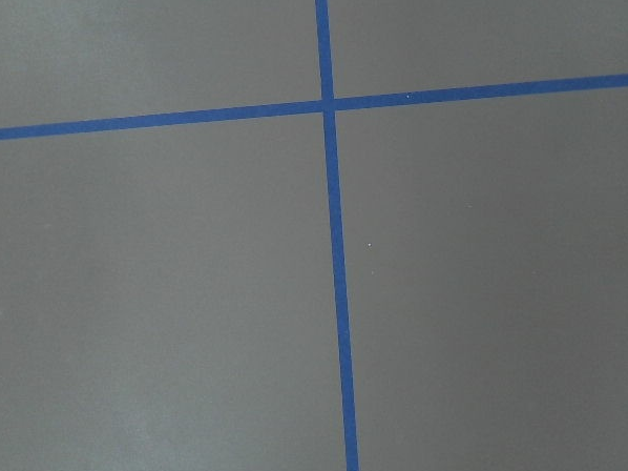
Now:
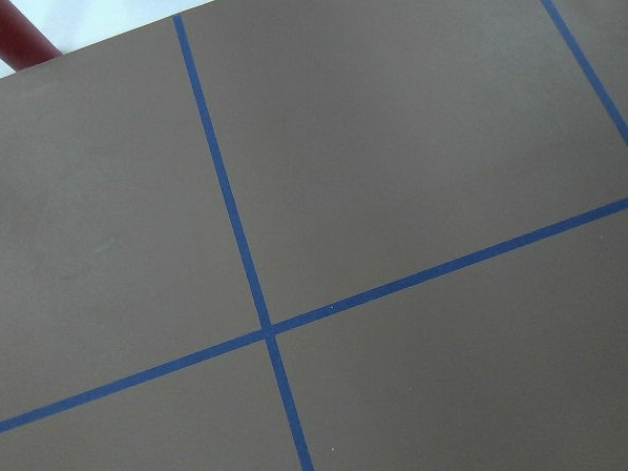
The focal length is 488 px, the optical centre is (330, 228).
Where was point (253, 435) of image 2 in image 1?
[288, 208]
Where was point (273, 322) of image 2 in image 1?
[336, 96]
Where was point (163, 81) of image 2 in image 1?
out of view
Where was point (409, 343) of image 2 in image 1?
[480, 158]
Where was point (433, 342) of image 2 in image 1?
[507, 163]
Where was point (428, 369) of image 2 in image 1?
[493, 191]
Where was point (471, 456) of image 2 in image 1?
[507, 286]
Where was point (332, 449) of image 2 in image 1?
[367, 243]
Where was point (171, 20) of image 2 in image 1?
out of view
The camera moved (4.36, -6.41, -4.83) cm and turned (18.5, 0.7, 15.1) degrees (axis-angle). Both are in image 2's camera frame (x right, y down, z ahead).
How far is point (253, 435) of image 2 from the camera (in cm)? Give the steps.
Same point in image 1: (288, 208)
Lens distortion: small
With the camera's turn undone = (288, 208) rotated by (-18.5, -0.7, -15.1) degrees = (298, 381)
Shift in y = 381 - 435 = -54 px
Pixels from centre = 381 - 228 = 153 px
Depth = (focal length * move down - pixels from centre * move ahead) / shift = (488 * (-6.41) - 153 * (-4.83)) / (-54) = (-3128.08 - (-738.99)) / (-54) = -2389.09 / (-54) = 44.2 cm
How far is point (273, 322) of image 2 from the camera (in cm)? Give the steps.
Same point in image 1: (336, 96)
Lens distortion: small
With the camera's turn undone = (336, 96) rotated by (-18.5, -0.7, -15.1) degrees = (317, 259)
Shift in y = 259 - 322 = -63 px
Pixels from centre = 259 - 228 = 31 px
Depth = (focal length * move down - pixels from centre * move ahead) / shift = (488 * (-6.41) - 31 * (-4.83)) / (-63) = (-3128.08 - (-149.73)) / (-63) = -2978.35 / (-63) = 47.3 cm
